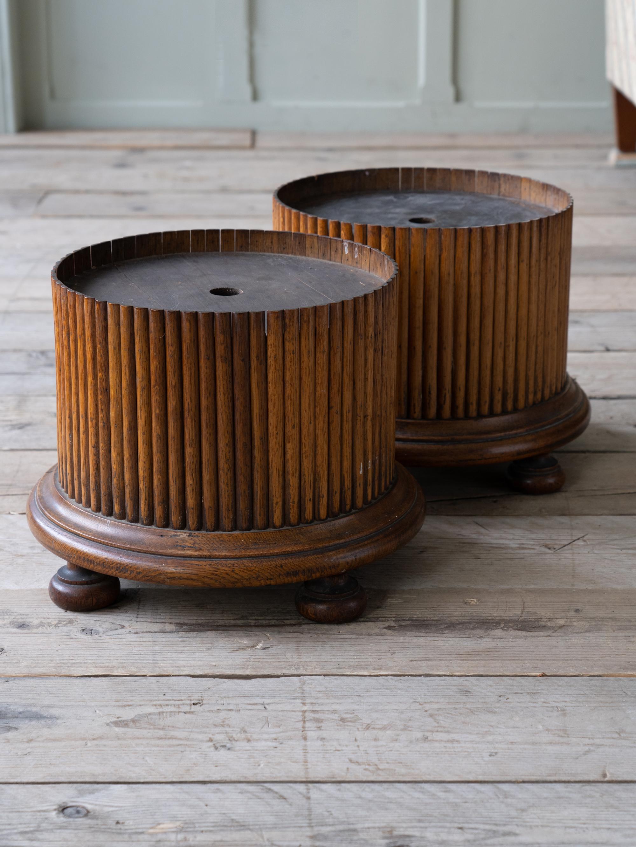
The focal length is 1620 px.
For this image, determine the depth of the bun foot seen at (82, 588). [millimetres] The bun foot seen at (82, 588) sits about 1815 mm away.
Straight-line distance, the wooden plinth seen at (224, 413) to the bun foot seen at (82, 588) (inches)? Somewhere around 10.9 in.
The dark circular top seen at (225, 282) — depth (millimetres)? Roughly 1876 mm.
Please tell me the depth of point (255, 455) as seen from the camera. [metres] Maybe 1.731 m.
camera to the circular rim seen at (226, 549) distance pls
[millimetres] Maybe 1732 mm.
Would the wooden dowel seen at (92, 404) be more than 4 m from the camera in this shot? No.
